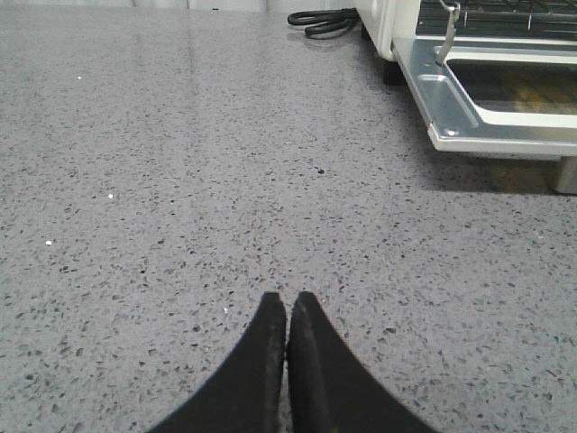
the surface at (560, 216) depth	23.2 cm
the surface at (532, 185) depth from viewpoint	25.6 cm
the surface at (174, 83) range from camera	37.6 cm
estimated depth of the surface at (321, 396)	6.9 cm
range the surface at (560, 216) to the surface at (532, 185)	2.9 cm
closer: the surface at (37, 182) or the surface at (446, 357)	the surface at (446, 357)
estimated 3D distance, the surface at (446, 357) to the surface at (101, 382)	11.9 cm
